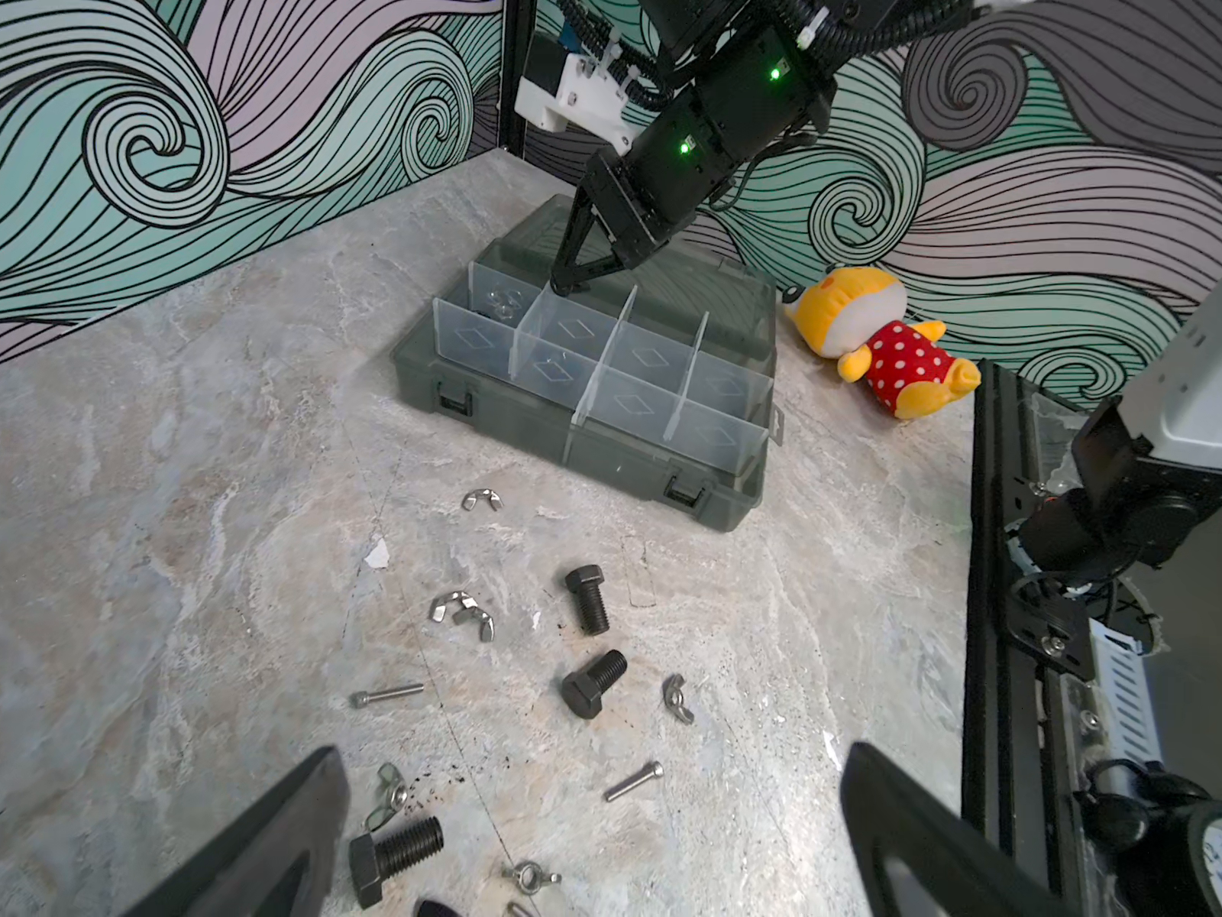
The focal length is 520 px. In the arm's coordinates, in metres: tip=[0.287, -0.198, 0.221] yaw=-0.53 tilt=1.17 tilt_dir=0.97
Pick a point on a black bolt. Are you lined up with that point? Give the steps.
Black bolt: pixel (587, 682)
Where the gripper would land if lowered vertically: (525, 864)
Gap right in the image ≈ 0.028 m
Gap up in the image ≈ 0.079 m
Image right, in the arm's axes = (cos(yaw), sin(yaw)) = (cos(-0.53), sin(-0.53)) = (0.863, -0.506)
Image up, in the arm's axes = (-sin(yaw), cos(yaw)) = (0.506, 0.863)
Move = gap right × image right + gap up × image up = 0.028 × (0.863, -0.506) + 0.079 × (0.506, 0.863) = (0.064, 0.054) m
Target = tip + move = (0.287, -0.198) + (0.064, 0.054) = (0.351, -0.144) m
Distance to move = √(0.064² + 0.054²) = 0.084 m
Lined up (within 0.02 m)? 0.084 ≥ 0.02, so no
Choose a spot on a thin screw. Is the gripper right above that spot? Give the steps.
Thin screw: pixel (648, 772)
Where the gripper would land if lowered vertically: (525, 864)
Gap right in the image ≈ 0.066 m
Gap up in the image ≈ 0.041 m
Image right, in the arm's axes = (cos(yaw), sin(yaw)) = (cos(-0.53), sin(-0.53)) = (0.863, -0.506)
Image up, in the arm's axes = (-sin(yaw), cos(yaw)) = (0.506, 0.863)
Move = gap right × image right + gap up × image up = 0.066 × (0.863, -0.506) + 0.041 × (0.506, 0.863) = (0.078, 0.002) m
Target = tip + move = (0.287, -0.198) + (0.078, 0.002) = (0.365, -0.196) m
Distance to move = √(0.078² + 0.002²) = 0.078 m
Lined up (within 0.02 m)? 0.078 ≥ 0.02, so no
